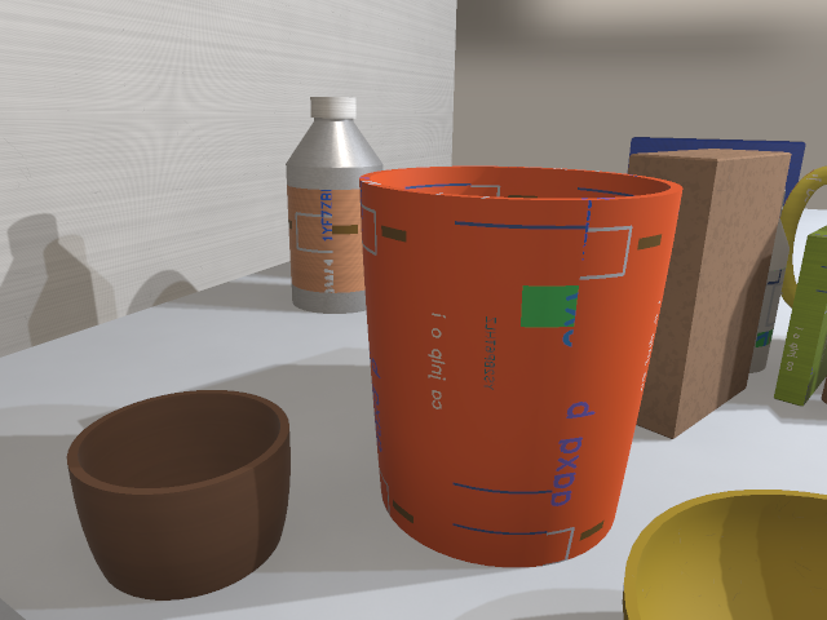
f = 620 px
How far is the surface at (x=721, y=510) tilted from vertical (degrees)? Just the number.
6
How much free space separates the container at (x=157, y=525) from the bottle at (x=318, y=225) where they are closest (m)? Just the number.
0.202
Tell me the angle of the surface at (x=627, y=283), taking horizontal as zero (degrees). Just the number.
87
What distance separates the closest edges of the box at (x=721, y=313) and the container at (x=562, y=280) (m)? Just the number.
0.035
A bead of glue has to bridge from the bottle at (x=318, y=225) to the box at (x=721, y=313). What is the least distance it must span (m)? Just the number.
0.191
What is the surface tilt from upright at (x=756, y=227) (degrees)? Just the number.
0
